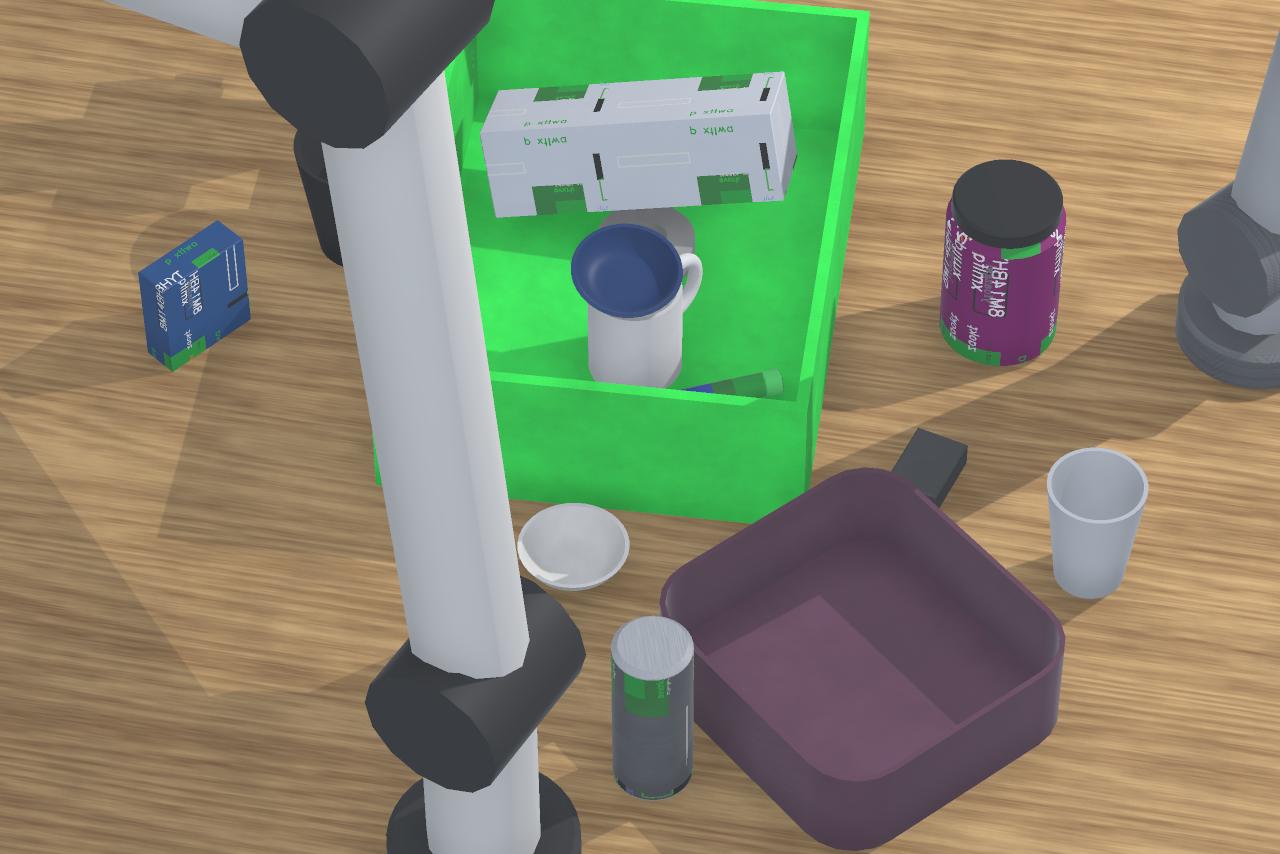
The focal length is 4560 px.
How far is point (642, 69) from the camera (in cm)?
339.6
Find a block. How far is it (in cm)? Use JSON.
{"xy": [932, 464], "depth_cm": 316.7}
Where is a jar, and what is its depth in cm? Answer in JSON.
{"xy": [1002, 263], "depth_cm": 317.3}
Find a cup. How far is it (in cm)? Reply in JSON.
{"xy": [1094, 518], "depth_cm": 312.2}
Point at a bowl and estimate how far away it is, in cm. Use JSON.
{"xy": [626, 270], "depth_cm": 320.6}
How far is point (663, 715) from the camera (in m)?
2.928
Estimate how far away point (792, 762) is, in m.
2.944
